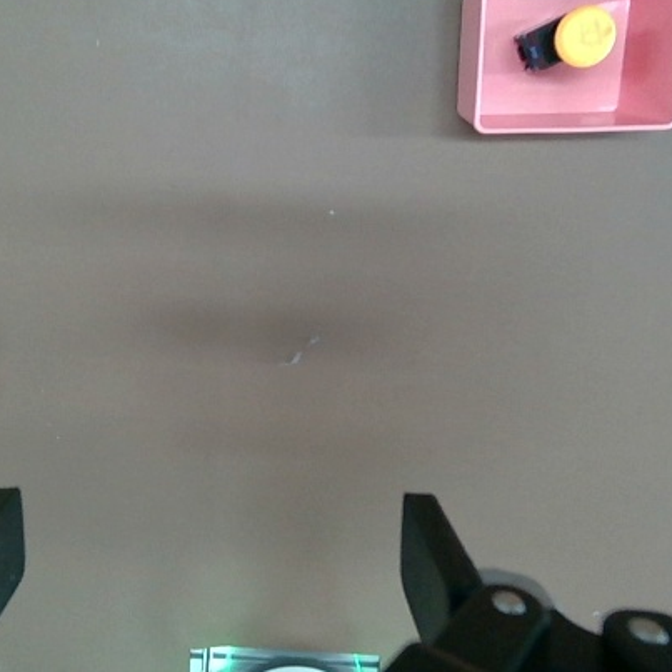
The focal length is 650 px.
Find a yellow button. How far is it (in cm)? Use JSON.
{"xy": [584, 37], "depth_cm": 42.5}
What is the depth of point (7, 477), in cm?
60.8
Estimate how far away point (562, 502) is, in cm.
61.2
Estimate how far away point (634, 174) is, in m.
0.529
